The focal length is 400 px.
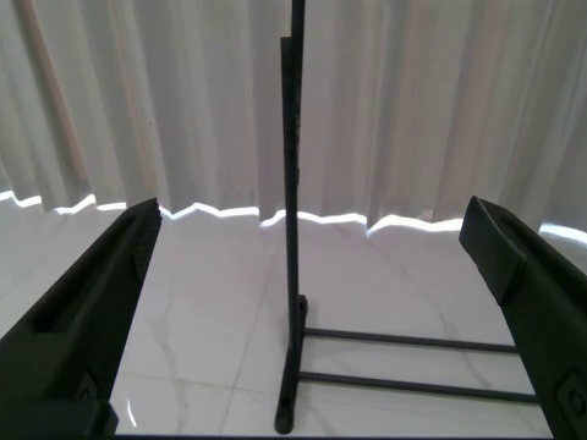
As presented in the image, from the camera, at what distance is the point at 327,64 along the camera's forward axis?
1.22 meters

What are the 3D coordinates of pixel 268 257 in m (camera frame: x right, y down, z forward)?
(-0.084, 0.125, 1.326)

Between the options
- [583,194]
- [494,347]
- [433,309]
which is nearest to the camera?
[494,347]

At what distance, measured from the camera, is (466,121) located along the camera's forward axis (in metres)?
1.27

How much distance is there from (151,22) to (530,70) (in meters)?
1.13

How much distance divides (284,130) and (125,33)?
0.85 meters

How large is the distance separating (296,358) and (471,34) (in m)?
1.02

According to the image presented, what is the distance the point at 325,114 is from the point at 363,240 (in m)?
0.45

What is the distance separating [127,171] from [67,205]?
335 millimetres

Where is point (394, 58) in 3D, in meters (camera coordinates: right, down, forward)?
(0.302, -0.486, 1.196)

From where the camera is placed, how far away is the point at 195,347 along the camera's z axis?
3.318 feet

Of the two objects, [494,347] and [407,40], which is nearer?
[494,347]

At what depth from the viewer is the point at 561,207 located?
1364mm

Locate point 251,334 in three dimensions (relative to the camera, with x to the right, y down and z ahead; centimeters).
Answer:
(-11.2, 30.5, 105.2)

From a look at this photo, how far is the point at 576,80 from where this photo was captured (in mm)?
1168

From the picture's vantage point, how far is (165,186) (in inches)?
58.43

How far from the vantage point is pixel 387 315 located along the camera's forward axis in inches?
43.89

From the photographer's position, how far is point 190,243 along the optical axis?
4.538 feet

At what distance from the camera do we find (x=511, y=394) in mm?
898

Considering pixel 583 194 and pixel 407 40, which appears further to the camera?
pixel 583 194

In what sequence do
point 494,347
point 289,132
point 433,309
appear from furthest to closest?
point 433,309 → point 494,347 → point 289,132

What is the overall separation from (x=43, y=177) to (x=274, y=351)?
1.19 meters

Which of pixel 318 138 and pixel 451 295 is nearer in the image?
pixel 451 295
